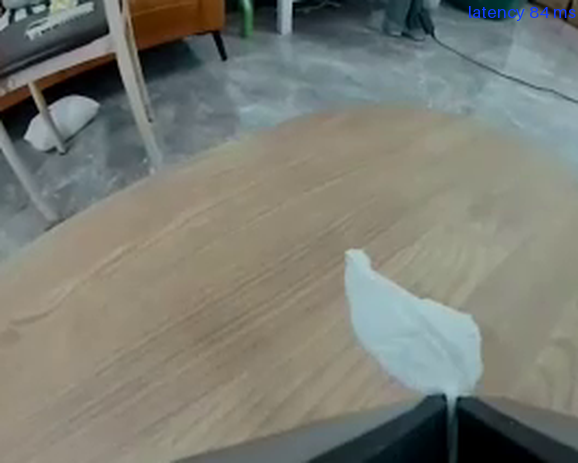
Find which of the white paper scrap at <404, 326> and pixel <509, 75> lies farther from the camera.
pixel <509, 75>
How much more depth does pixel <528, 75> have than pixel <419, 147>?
110.8 centimeters
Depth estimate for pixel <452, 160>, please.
25.5 centimeters
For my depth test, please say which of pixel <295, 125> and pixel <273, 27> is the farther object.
pixel <273, 27>
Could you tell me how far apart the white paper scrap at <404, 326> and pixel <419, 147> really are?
20.3 centimeters
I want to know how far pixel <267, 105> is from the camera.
115.0 centimeters
